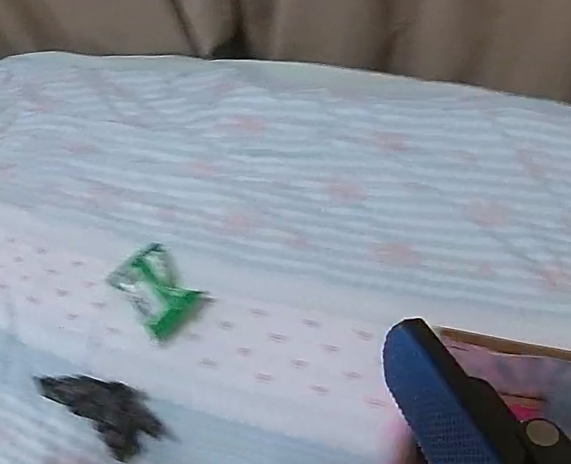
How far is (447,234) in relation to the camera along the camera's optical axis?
1.924 feet

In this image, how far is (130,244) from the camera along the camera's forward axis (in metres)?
0.609

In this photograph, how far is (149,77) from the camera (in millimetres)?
803

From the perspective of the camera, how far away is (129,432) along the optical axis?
1.461 ft

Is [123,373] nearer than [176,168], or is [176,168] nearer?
[123,373]

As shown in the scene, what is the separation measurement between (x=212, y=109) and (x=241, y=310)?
0.317 meters

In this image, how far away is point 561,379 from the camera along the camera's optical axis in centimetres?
41.1

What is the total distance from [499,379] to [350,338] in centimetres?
16.6

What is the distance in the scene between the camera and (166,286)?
1.740 ft

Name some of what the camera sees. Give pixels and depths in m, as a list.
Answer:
- pink-lined cardboard box [569, 408]: 0.374 m
- green packet [156, 290]: 0.523 m

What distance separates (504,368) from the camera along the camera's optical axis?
42.2 cm

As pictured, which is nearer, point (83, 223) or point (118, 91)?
point (83, 223)

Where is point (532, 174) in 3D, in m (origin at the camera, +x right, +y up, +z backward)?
(0.333, 0.065, -0.607)

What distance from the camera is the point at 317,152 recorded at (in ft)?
2.176

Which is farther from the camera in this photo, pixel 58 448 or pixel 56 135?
pixel 56 135

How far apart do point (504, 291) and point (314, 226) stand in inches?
9.62

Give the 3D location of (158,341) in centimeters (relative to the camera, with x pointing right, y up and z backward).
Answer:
(-13.5, -12.2, -52.9)

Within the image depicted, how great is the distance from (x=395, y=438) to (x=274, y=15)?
2.068ft
